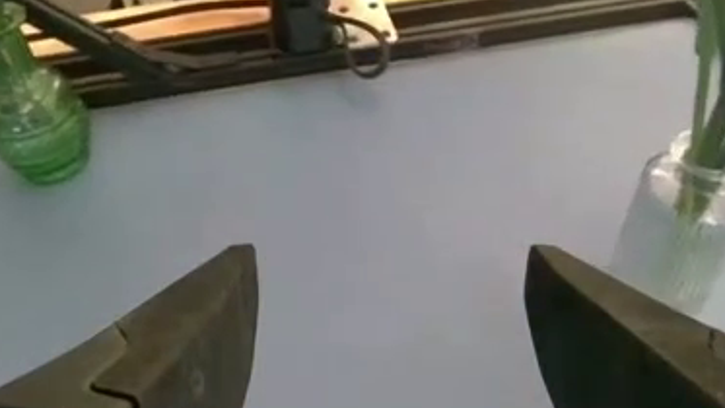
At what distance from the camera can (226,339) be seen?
0.083 metres

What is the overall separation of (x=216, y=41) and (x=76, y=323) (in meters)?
0.301

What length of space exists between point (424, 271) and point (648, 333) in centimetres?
34.4

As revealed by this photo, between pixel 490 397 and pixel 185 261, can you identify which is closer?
pixel 490 397

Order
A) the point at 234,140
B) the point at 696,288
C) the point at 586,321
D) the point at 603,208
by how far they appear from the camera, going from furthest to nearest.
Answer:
the point at 234,140 > the point at 603,208 > the point at 696,288 > the point at 586,321

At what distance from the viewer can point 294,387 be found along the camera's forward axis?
36.6 cm

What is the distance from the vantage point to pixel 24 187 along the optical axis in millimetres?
483

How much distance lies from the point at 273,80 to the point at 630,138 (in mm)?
305

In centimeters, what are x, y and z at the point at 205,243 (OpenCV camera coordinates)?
(-11.1, 2.8, 43.9)

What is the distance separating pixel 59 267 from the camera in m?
0.429

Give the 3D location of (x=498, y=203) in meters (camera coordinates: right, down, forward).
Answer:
(0.097, -0.001, 0.454)

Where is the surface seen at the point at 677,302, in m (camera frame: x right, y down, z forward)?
(0.167, 0.052, 0.342)

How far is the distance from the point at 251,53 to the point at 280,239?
0.224m

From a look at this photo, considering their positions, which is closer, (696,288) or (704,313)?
(696,288)

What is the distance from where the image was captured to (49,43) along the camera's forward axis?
58.2cm

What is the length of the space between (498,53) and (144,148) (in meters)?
0.325

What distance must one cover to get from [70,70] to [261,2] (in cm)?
20.0

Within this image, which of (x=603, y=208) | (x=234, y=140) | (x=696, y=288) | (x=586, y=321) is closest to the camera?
(x=586, y=321)

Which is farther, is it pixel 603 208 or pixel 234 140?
pixel 234 140

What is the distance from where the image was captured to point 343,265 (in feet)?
1.387

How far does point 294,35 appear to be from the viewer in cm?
54.8

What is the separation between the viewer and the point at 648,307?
0.272ft

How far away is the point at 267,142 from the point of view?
0.508m
